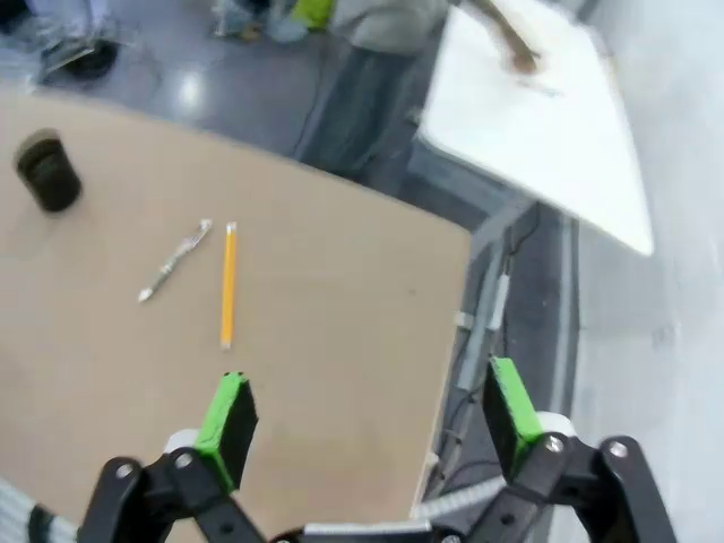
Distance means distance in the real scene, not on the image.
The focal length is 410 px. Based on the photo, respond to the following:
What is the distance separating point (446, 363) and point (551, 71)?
0.939 m

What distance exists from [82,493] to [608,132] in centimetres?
133.6

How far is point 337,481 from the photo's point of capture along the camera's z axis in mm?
446

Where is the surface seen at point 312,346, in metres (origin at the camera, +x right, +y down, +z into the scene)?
(-0.062, 0.083, 0.505)

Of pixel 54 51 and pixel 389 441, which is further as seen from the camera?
pixel 54 51

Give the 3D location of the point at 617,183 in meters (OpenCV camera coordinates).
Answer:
(0.618, -0.234, 0.847)

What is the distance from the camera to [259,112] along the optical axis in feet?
5.721

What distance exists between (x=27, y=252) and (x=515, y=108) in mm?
981

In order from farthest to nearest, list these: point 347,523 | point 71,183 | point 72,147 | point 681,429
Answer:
point 681,429 > point 72,147 > point 71,183 > point 347,523

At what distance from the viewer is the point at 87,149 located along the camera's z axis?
53.2 cm

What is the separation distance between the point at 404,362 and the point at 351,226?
208mm

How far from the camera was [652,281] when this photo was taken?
1.259m

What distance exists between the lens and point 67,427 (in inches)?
14.96

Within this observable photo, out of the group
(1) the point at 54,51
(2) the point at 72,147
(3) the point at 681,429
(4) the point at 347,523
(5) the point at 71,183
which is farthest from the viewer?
(1) the point at 54,51

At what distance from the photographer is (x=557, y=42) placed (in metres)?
1.094

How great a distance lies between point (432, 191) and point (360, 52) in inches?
34.91

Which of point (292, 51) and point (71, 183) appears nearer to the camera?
point (71, 183)

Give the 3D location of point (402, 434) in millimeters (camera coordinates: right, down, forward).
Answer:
(49, 193, 488)

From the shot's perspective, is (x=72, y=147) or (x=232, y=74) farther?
(x=232, y=74)

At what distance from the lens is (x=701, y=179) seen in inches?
41.84

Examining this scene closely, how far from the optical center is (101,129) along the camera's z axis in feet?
1.812

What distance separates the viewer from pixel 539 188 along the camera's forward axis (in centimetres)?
74.4

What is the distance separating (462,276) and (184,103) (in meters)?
1.663
